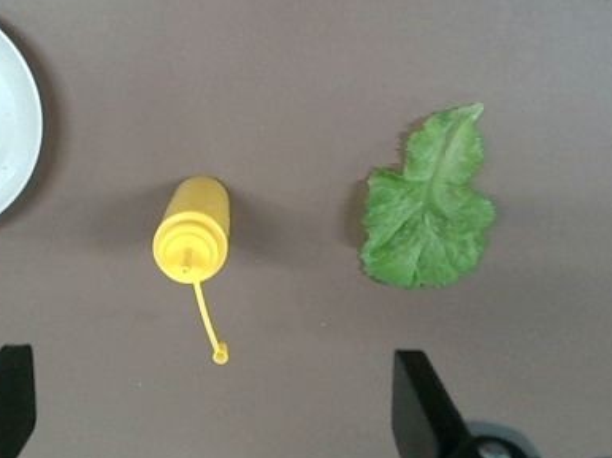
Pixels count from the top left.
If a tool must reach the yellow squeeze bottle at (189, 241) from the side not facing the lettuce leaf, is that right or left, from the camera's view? Left
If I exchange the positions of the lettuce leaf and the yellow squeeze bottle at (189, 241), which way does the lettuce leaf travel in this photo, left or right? Left
